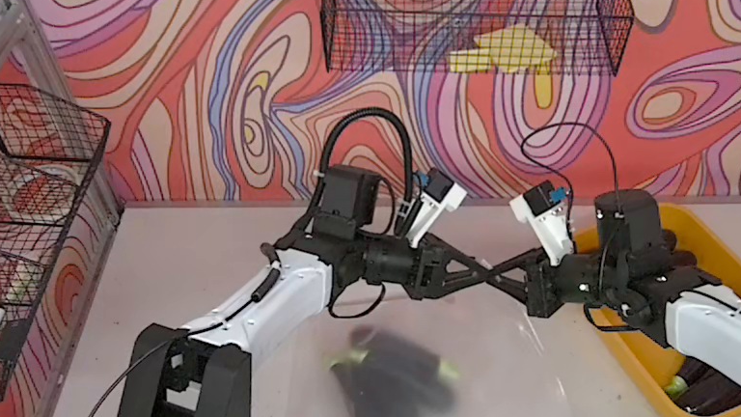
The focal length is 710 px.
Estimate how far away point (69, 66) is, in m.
1.05
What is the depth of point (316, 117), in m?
1.14
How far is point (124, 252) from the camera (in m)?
1.21
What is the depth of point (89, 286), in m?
1.17
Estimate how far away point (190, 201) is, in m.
1.26
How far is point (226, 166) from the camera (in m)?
1.21
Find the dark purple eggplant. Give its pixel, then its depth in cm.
(369, 377), 95.7 cm
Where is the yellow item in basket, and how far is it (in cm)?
(507, 50), 92.8 cm
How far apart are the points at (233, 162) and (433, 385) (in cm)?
53.1
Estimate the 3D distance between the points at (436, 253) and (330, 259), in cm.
15.1
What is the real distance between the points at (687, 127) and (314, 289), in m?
0.76
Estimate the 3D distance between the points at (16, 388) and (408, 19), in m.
0.76
